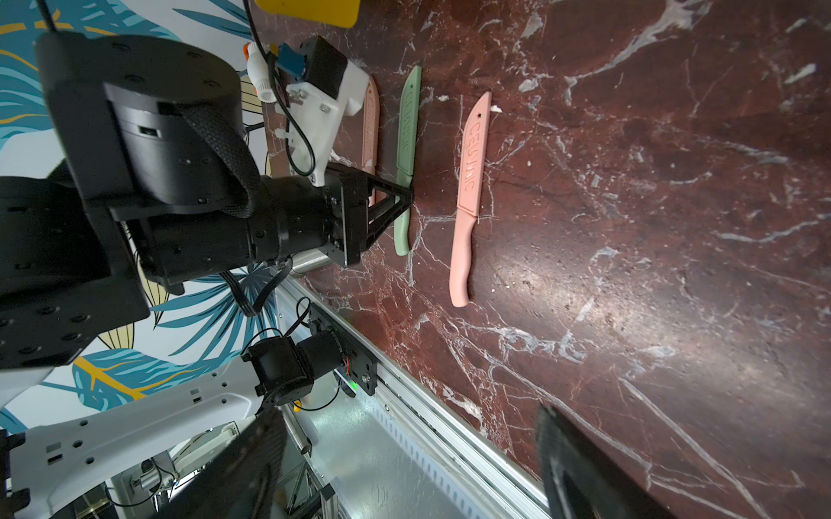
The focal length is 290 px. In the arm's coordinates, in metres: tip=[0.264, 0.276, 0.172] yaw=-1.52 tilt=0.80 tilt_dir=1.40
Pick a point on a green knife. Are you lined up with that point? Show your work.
Green knife: at (408, 116)
Where the gripper would land if lowered vertically: (576, 281)
Error right in the picture ≈ -0.161 m
Error up in the picture ≈ 0.111 m
Picture right, in the arm's axes = (cos(yaw), sin(yaw)) = (cos(-1.52), sin(-1.52)) = (0.051, -0.999)
Picture up, in the arm's axes = (-sin(yaw), cos(yaw)) = (0.999, 0.051)
Move = error right × picture right + error up × picture up = -0.161 × (0.051, -0.999) + 0.111 × (0.999, 0.051) = (0.103, 0.167) m
New position = tip + move = (0.264, 0.276) + (0.103, 0.167) = (0.367, 0.443) m
Length of the move = √(0.103² + 0.167²) = 0.196 m
Lined up (within 0.02 m)? 0.196 ≥ 0.02, so no
